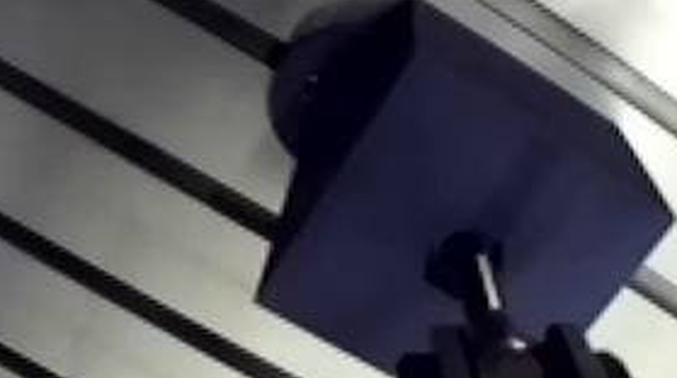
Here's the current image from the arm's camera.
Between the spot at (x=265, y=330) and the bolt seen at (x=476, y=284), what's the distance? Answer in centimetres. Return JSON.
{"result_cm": 12.7}
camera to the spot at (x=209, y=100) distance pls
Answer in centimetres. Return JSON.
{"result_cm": 28.3}
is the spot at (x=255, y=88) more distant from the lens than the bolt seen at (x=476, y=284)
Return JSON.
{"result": true}
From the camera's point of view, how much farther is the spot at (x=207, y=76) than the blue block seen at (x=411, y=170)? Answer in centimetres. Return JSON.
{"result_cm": 6.8}
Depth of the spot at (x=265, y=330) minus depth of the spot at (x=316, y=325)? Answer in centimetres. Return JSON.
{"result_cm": 8.4}
